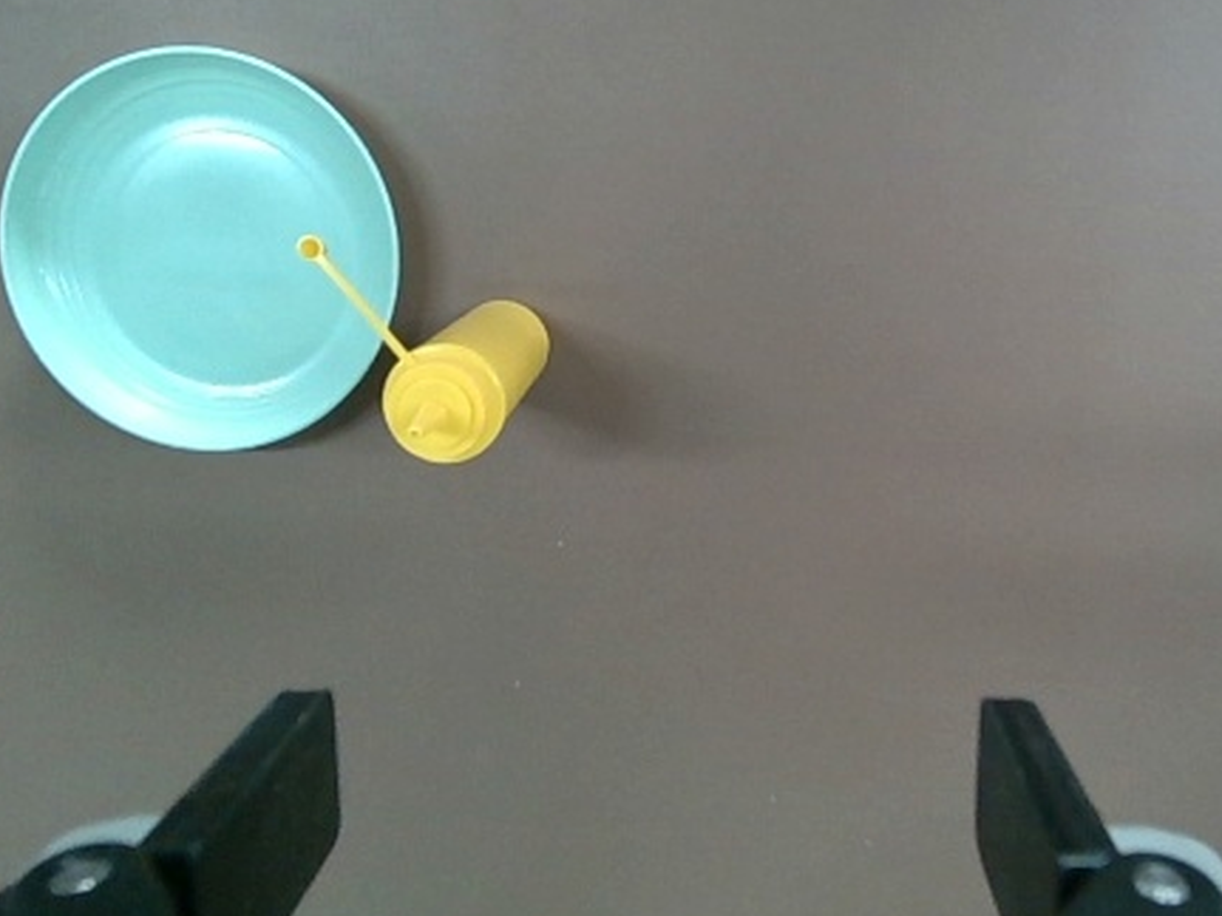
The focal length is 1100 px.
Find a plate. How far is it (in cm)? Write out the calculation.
Pixel: (160, 197)
Endpoints: (53, 102), (345, 395)
Size in pixels = √((345 − 53)² + (395 − 102)²) = 414 px
True size ≈ 19.8 cm
Depth = focal length × true size / size in pixels = 1100 × 19.8 / 414 = 52.6 cm
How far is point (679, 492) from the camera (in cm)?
57.5
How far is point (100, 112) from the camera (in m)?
0.535
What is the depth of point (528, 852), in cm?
60.6
